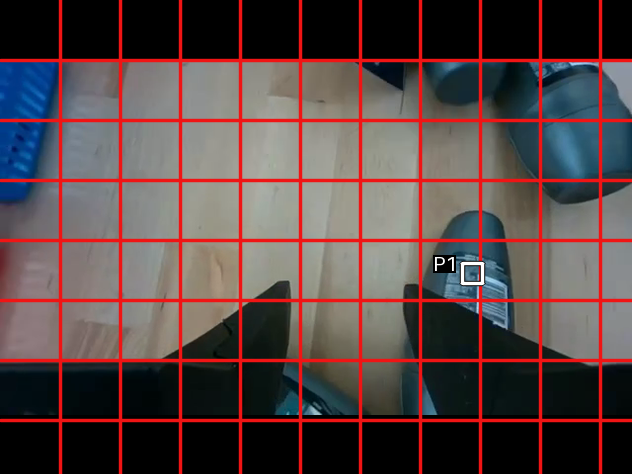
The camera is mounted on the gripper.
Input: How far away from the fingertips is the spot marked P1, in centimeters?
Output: 7.0 cm
